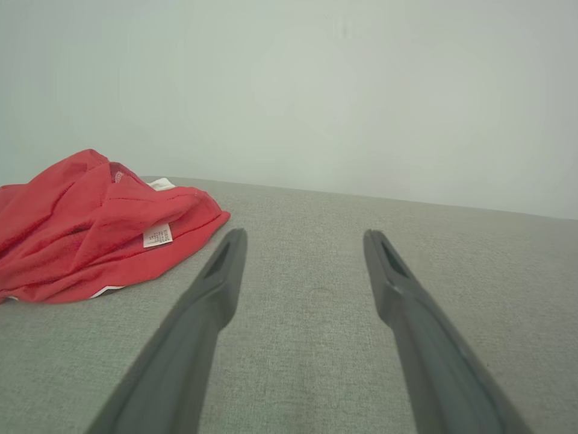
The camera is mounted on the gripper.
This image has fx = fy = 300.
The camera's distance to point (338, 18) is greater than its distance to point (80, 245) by 10 in.
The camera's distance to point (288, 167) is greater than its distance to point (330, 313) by 16 in.
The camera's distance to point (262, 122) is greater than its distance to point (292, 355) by 16 in.
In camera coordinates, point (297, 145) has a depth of 24 in.
